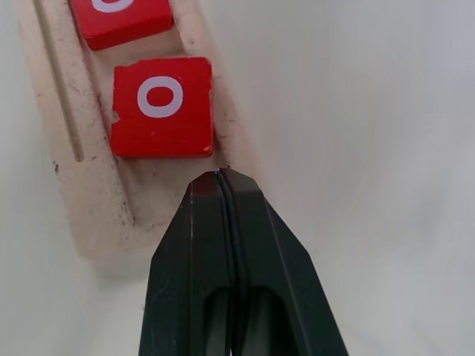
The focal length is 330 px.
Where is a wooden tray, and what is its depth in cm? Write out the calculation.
Position in the image: (120, 202)
Edges: (41, 110), (218, 60)
Size in pixels = sqrt((218 - 41)^2 + (110 - 60)^2) = 184 px
True size ≈ 5.7 cm
Depth = focal length * true size / size in pixels = 330 * 5.7 / 184 = 10.2 cm
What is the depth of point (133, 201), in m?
0.10
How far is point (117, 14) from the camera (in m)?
0.11
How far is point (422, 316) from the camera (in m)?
0.10
